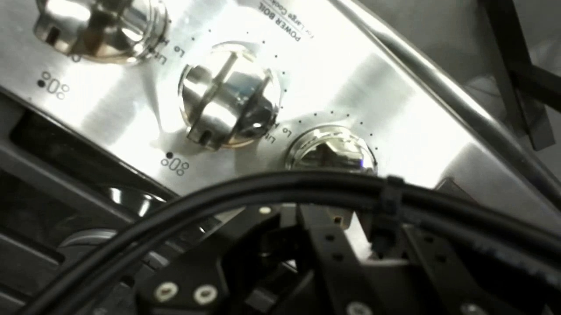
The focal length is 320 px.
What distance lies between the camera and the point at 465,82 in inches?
41.76

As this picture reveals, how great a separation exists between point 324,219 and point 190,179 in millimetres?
98

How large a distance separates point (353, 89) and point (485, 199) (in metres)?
0.11

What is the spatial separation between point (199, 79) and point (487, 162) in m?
0.17

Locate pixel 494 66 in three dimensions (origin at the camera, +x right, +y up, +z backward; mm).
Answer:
(670, 287, -1014)

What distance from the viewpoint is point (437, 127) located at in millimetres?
184

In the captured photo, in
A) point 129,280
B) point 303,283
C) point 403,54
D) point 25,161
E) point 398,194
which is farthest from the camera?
point 129,280

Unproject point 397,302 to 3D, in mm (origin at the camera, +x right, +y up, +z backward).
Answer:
(30, -38, -83)

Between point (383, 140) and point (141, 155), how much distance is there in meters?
0.14

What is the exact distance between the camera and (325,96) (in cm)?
17.4

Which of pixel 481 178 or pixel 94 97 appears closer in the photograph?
pixel 94 97

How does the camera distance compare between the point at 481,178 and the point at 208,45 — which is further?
the point at 481,178

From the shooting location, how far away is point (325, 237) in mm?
98

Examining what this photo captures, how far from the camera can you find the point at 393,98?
0.18 meters

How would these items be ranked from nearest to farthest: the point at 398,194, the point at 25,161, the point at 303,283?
the point at 303,283, the point at 398,194, the point at 25,161

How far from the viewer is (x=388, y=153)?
187 millimetres

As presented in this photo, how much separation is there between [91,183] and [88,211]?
0.049 ft

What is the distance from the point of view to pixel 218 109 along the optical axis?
5.52 inches

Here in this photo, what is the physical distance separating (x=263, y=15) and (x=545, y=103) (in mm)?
1052

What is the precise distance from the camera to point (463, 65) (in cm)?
103.5

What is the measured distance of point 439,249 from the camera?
97 mm

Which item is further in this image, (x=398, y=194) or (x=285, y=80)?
(x=285, y=80)

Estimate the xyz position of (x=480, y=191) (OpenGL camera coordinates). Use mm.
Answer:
(123, -21, -200)
